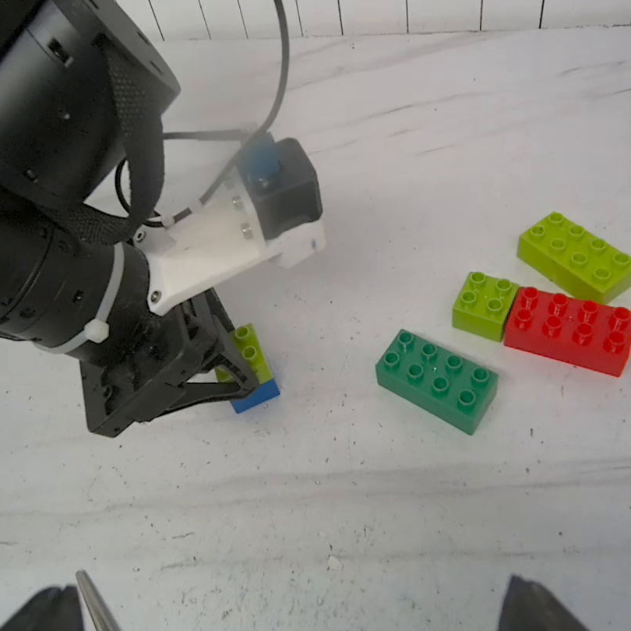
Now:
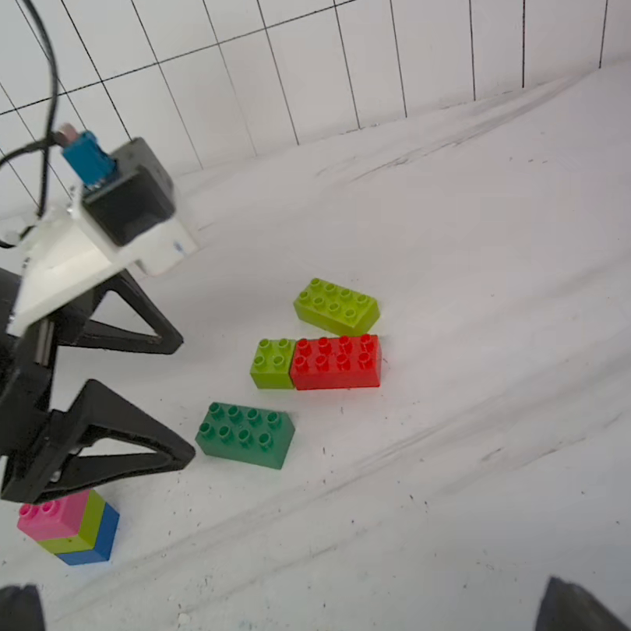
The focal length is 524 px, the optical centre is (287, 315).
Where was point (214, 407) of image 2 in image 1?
[404, 337]
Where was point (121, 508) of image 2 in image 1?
[275, 410]
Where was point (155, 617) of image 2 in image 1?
[302, 548]
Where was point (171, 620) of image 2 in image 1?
[320, 559]
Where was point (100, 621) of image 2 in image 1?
[240, 527]
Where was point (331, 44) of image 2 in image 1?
out of view
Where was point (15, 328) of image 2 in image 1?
moved
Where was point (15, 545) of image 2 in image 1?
hidden
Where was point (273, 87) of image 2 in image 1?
out of view
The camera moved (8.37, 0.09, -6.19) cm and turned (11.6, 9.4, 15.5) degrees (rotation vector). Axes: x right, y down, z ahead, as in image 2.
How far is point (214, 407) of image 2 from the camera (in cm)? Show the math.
Match in image 1: (404, 337)
Lens distortion: small
Corrected for the turn = (404, 337) rotated by (-11.6, -9.4, -15.5) degrees = (335, 422)
Parallax in x = 335 − 214 = 121 px
Pixels from centre = 335 − 287 = 48 px
Depth = (focal length × move right − pixels from centre × move ahead) / parallax = (524 × 8.37 − 48 × (-6.19)) / 121 = (4385.88 − (-297.12)) / 121 = 4683 / 121 = 38.7 cm
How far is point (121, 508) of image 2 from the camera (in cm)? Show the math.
Match in image 1: (275, 410)
Lens distortion: small, but non-square pixels can throw off triangulation
Depth ≈ 38.1 cm
